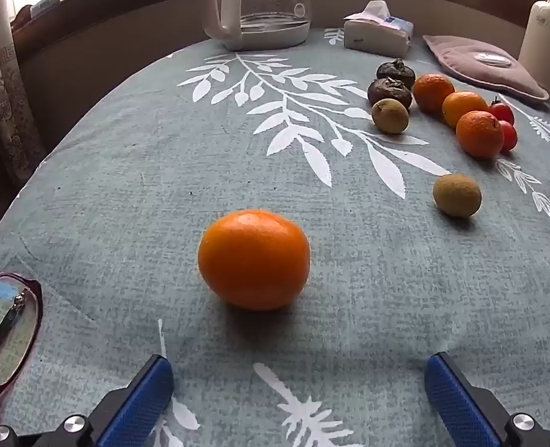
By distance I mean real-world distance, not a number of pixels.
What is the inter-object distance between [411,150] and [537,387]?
170mm

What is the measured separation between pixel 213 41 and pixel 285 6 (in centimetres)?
14.2

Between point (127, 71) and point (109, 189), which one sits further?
point (127, 71)

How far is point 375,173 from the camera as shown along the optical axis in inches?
7.03

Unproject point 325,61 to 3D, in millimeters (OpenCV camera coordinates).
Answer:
(56, -200, 338)

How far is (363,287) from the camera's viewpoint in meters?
0.12

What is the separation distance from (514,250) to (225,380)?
159 millimetres

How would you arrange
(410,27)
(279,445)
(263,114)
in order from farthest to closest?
(410,27)
(263,114)
(279,445)

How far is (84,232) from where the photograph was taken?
15.4cm

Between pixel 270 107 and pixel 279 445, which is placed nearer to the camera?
pixel 279 445

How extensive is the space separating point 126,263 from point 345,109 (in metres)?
0.20

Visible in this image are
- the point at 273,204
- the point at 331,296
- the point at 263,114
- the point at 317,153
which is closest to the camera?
the point at 331,296

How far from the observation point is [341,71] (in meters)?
0.31

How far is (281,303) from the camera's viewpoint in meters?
0.11

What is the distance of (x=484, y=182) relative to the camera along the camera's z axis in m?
0.18

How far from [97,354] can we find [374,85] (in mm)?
278

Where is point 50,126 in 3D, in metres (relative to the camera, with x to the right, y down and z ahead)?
(-0.674, -0.319, 0.720)

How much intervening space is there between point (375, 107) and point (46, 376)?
26.2 centimetres

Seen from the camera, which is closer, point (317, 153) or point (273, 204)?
point (273, 204)

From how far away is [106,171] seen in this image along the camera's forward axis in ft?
0.64

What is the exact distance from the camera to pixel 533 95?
287 millimetres

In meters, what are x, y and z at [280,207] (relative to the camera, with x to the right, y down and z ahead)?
(0.003, -0.008, 0.160)

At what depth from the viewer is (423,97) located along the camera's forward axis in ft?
0.78
